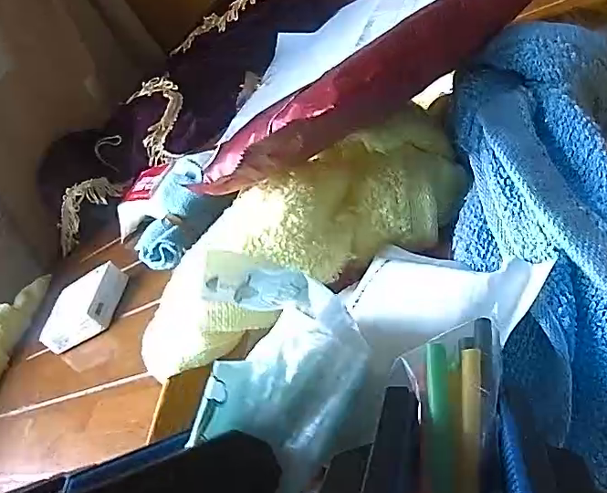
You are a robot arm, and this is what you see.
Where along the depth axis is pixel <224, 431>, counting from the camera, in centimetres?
12.7 centimetres
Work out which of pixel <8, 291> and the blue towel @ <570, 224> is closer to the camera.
the blue towel @ <570, 224>
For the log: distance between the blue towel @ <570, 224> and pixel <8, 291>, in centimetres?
62.0 centimetres
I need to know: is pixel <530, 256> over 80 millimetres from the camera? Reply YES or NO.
YES
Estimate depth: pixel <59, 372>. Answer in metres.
0.396 metres
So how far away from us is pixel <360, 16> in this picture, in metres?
0.592 metres
